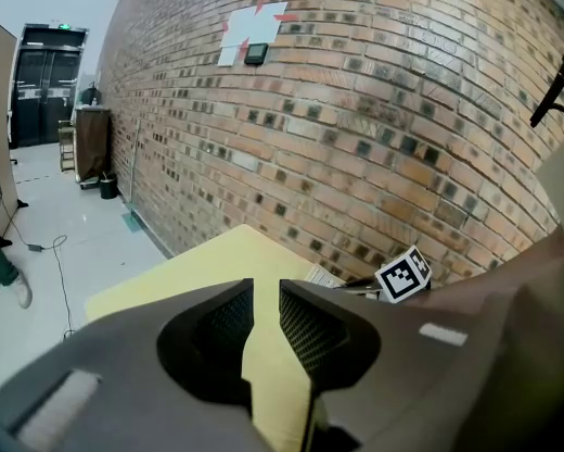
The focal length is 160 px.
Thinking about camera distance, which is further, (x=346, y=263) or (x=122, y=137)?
(x=122, y=137)

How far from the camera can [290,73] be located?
41.6 centimetres

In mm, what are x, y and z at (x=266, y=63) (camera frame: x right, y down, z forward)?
(-42, -589, 424)

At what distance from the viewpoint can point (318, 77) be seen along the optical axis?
392 millimetres

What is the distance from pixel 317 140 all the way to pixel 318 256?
0.411 metres

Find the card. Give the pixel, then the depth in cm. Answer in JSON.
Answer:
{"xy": [322, 277], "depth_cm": 39.5}

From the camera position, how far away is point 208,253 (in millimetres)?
485

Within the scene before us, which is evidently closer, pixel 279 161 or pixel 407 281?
pixel 407 281

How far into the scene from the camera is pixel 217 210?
0.758 metres

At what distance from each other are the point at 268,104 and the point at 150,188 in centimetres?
113.4

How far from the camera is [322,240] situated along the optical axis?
1.929 ft

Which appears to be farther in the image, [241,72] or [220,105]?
[220,105]

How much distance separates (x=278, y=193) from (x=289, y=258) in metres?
0.243

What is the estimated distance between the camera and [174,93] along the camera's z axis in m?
0.633

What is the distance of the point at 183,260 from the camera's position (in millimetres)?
423

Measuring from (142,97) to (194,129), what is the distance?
33.04 inches

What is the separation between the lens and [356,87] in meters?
0.367

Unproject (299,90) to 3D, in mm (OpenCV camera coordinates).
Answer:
(70, -439, 430)
